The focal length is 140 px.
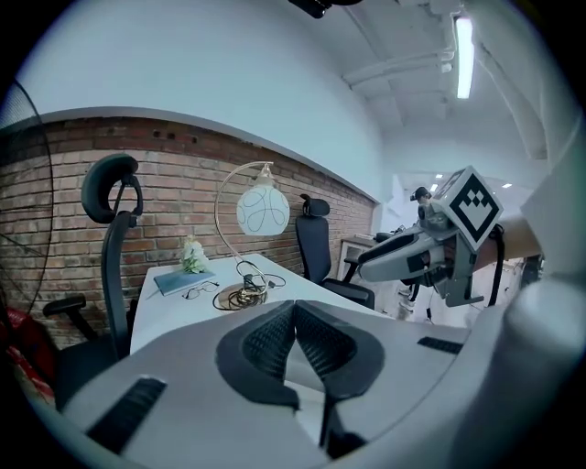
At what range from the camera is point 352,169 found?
1.406 meters

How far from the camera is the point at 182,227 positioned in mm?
569

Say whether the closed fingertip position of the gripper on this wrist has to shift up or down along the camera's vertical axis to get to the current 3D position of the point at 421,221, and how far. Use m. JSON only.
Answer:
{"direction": "up", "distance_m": 0.072}

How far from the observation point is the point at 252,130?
59.5cm

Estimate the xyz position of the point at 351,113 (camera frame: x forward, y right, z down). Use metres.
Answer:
(1.267, 0.681, -1.439)

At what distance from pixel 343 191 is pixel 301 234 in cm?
108.0

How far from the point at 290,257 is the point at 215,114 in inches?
41.85

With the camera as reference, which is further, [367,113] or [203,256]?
[367,113]

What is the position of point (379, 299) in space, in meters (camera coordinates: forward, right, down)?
(1.635, 1.194, 0.942)

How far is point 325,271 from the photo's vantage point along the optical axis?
1.079 m

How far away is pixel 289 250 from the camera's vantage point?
1.119m

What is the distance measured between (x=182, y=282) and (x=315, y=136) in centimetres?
119.9

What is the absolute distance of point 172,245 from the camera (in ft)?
1.780

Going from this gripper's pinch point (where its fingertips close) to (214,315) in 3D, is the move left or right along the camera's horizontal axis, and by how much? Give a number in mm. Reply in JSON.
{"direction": "left", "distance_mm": 218}

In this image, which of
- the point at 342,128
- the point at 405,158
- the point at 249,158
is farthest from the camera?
the point at 405,158

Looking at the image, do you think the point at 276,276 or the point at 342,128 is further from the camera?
the point at 342,128

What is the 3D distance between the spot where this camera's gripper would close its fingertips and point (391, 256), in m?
0.115

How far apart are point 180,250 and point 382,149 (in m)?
3.457

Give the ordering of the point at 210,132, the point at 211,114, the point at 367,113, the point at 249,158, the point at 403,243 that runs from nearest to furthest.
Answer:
the point at 403,243 < the point at 211,114 < the point at 210,132 < the point at 249,158 < the point at 367,113

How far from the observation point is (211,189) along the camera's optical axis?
0.643 metres

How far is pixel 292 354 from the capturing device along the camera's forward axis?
22.3 centimetres

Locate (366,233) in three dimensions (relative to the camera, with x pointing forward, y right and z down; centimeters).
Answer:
(251.7, 142.3, 0.3)

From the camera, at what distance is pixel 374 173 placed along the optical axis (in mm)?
2011

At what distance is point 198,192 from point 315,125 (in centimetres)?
95.5

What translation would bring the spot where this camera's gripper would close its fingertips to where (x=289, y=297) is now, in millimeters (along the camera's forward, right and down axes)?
(326, -23, 163)

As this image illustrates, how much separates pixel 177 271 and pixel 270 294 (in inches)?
16.04

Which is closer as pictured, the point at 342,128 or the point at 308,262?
the point at 308,262
